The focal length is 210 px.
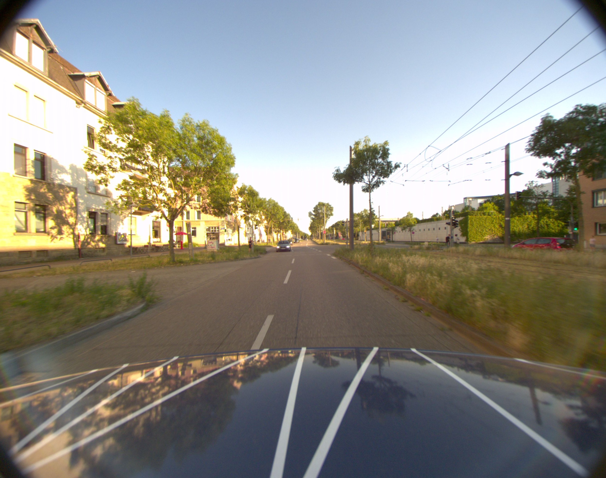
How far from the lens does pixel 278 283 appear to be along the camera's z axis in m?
7.99

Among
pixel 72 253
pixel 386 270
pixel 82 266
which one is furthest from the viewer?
pixel 72 253

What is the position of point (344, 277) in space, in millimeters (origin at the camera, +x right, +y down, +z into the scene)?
(1586, 1431, 8393)

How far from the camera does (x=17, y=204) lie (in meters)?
12.4

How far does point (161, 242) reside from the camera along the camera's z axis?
24.6 m

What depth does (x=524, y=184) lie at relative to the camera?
83.2 ft

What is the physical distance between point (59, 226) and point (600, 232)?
51.6 meters

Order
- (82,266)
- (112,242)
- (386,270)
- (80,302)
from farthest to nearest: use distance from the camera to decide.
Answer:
(112,242) → (82,266) → (386,270) → (80,302)

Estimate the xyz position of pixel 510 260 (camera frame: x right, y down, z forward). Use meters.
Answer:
(11.45, 1.08, 11.83)

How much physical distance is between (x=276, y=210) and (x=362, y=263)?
32.6 meters

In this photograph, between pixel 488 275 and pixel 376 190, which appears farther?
pixel 376 190

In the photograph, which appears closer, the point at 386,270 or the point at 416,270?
the point at 416,270

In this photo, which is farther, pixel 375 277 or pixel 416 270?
pixel 375 277

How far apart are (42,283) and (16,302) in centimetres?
425

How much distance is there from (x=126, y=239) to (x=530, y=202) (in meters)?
43.7

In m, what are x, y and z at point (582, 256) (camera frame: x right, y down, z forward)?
(13.02, 0.73, 9.96)

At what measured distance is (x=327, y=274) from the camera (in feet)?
30.7

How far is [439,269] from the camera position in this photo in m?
6.53

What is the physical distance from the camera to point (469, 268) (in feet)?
20.0

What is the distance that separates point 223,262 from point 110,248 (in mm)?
11711

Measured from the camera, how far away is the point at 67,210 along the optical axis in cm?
1488

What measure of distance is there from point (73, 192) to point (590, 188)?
51241 mm

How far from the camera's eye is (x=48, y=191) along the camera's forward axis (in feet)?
45.1
